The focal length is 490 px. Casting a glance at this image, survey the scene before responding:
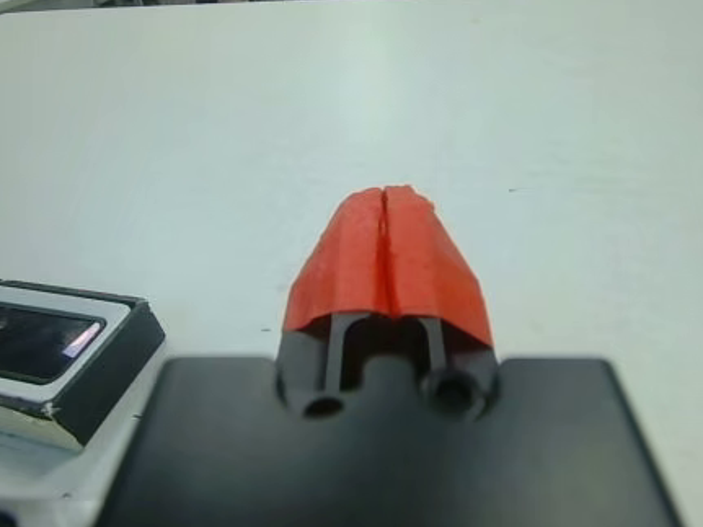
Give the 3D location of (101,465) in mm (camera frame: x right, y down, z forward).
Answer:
(-78, 64, 161)

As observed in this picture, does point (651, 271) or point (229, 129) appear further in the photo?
point (229, 129)

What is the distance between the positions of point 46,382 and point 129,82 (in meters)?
0.415

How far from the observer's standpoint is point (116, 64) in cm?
55.3

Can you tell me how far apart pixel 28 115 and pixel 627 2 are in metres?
0.624

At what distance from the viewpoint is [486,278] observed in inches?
7.94

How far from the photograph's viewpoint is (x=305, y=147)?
32.4cm

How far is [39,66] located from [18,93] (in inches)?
4.24

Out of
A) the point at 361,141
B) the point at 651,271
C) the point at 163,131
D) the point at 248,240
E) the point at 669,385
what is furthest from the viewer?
the point at 163,131

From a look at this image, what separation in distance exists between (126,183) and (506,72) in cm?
29.9

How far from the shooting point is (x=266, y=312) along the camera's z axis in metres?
0.204

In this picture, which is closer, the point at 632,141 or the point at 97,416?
the point at 97,416

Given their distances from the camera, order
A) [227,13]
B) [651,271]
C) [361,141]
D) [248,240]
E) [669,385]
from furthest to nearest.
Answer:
1. [227,13]
2. [361,141]
3. [248,240]
4. [651,271]
5. [669,385]

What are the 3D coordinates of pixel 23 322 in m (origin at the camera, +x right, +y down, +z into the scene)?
(-0.119, 0.021, 0.186)

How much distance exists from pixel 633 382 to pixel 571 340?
24mm

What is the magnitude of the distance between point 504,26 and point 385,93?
0.204 m

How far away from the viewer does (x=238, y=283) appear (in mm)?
222

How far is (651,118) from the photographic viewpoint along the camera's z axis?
294 mm

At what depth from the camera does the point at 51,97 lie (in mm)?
486

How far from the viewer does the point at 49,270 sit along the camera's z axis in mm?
252

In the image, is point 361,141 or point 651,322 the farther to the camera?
point 361,141

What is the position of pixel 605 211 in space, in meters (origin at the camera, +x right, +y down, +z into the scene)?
(0.122, -0.025, 0.226)

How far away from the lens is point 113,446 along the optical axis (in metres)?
0.166
